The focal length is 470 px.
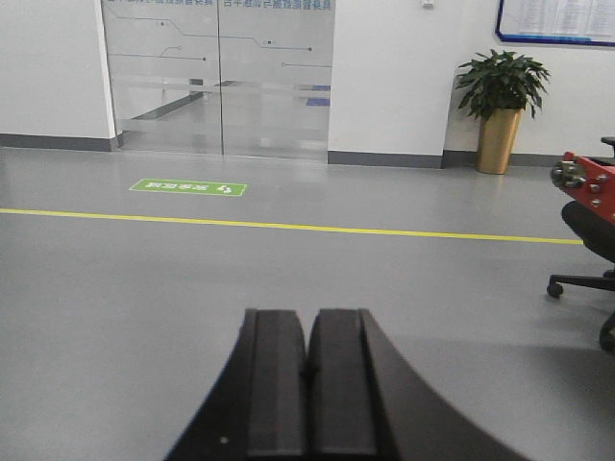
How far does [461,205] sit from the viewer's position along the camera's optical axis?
10.151ft

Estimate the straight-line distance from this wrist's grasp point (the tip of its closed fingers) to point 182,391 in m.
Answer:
1.442

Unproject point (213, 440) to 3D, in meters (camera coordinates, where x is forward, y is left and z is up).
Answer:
(0.086, 0.017, -0.041)

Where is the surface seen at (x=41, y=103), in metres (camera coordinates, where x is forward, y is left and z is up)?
(3.942, 2.230, 0.940)

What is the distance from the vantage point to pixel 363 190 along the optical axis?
329.2 centimetres

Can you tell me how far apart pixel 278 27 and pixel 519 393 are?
315.4 cm

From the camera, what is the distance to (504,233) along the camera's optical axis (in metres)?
2.651

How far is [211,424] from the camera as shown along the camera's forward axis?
8.9 centimetres

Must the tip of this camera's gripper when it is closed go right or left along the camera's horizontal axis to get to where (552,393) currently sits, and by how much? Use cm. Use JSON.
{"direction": "right", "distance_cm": 74.5}

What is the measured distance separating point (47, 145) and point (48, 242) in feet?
6.858

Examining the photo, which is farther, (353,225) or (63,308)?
(353,225)

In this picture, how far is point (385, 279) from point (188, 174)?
6.425 ft

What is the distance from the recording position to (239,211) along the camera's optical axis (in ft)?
9.235

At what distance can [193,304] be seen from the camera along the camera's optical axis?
6.084ft

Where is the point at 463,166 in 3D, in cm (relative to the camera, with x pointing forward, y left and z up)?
(399.4, -129.1, 41.7)

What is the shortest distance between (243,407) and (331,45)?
3.903 meters

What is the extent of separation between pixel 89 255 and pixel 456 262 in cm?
174.4

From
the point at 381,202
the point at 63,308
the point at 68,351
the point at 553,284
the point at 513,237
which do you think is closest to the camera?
the point at 68,351

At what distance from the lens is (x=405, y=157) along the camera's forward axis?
397.8 centimetres

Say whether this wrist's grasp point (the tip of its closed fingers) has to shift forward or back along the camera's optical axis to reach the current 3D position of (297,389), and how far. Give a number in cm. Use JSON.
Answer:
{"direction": "back", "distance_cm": 2.0}

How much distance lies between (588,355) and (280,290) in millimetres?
1151

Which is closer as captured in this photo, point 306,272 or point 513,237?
point 306,272

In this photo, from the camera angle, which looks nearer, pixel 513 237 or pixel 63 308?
pixel 63 308

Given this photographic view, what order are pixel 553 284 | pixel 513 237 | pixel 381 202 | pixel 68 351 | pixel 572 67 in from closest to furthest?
pixel 68 351 < pixel 553 284 < pixel 513 237 < pixel 381 202 < pixel 572 67

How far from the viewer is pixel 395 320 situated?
1815 millimetres

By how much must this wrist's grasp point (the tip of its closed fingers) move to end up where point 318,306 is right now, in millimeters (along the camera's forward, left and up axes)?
(1755, -33, -331)

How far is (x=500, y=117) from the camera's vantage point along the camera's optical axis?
370.9cm
